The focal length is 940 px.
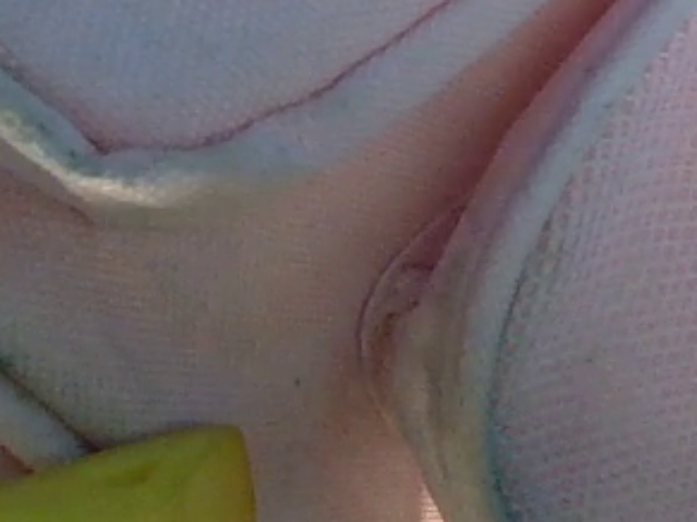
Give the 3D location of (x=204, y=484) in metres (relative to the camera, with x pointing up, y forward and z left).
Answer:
(-0.019, 0.087, 0.012)

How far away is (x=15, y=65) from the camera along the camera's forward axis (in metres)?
0.08

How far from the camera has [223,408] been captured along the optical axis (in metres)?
0.10

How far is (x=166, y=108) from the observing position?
0.280 ft

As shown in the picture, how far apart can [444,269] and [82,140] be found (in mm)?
39

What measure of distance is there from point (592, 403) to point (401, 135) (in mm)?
37

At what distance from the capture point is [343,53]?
9.3 cm

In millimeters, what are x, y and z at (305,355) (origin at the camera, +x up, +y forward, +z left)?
(-10, 104, 4)

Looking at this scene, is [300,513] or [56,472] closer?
[56,472]

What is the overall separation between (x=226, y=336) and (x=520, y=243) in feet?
0.10

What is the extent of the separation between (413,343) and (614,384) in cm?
2.4

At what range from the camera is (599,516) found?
0.11 meters

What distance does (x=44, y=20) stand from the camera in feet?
0.26

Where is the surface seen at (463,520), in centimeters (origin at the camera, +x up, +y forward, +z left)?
(-2.8, 10.4, -1.3)

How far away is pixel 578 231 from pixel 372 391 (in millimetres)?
30

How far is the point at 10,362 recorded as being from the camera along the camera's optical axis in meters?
0.09

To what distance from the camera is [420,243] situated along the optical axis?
0.349ft

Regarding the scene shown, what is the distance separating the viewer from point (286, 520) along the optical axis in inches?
4.23
